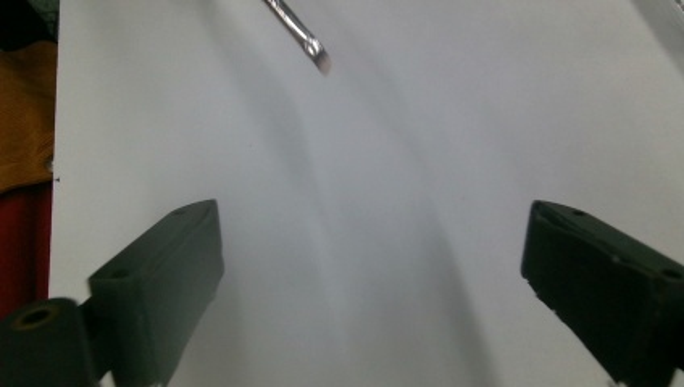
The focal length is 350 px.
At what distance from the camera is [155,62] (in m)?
0.18

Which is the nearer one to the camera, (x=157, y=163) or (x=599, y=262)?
(x=599, y=262)

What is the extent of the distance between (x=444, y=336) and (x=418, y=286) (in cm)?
2.1

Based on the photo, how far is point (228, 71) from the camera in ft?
0.57

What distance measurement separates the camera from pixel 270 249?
0.15 m

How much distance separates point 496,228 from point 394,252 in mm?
44

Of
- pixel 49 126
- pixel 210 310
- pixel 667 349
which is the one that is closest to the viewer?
pixel 667 349

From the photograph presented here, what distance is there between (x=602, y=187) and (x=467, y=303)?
78mm

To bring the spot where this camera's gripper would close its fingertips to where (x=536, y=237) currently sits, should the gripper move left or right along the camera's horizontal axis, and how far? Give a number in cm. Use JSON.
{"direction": "right", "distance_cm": 4.0}

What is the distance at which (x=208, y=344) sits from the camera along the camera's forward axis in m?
0.14

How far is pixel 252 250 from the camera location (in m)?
0.15

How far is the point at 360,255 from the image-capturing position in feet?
0.48

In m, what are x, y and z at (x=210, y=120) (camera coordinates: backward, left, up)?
(-0.168, 0.063, 0.035)

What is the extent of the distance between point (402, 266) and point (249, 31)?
5.55 inches

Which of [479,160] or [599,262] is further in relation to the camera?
[479,160]

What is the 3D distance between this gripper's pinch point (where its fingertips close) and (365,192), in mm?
42

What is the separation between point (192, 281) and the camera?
0.08 meters

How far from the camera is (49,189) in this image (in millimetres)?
220

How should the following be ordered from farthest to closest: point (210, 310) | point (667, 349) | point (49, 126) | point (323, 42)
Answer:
1. point (49, 126)
2. point (323, 42)
3. point (210, 310)
4. point (667, 349)

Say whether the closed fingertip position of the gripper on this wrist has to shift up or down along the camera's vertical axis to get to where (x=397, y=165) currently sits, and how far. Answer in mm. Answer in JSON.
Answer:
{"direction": "up", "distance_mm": 19}

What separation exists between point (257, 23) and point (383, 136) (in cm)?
9.2

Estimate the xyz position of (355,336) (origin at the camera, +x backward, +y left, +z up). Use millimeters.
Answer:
(-138, -6, -57)

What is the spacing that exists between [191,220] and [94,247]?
0.327ft

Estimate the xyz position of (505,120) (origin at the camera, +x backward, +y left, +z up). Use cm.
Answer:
(-16.1, -7.6, 3.3)

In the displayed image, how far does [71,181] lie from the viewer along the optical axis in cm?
16.0

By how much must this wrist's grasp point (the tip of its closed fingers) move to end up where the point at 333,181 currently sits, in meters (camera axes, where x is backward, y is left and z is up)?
(-0.044, 0.013, 0.012)

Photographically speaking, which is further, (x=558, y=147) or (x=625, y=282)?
(x=558, y=147)
